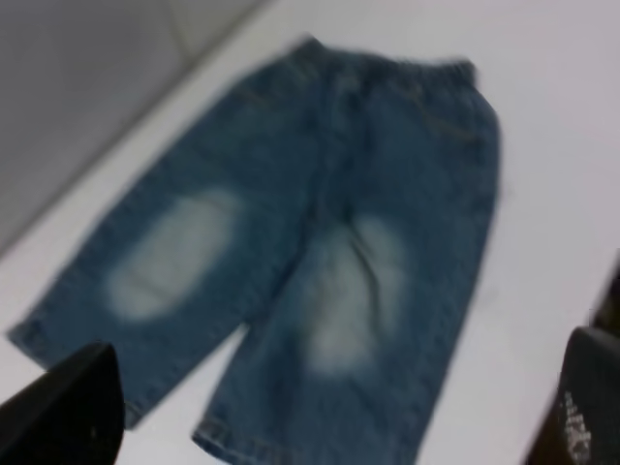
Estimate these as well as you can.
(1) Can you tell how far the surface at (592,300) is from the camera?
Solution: 45.6 cm
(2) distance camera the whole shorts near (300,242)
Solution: 51.0 cm
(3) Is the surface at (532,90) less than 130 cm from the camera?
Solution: yep
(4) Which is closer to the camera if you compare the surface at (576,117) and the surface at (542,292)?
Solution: the surface at (542,292)
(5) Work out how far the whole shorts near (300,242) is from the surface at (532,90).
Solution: 26.6 cm
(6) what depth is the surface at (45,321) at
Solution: 49.7 cm
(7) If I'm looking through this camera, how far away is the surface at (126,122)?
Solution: 57.9 cm
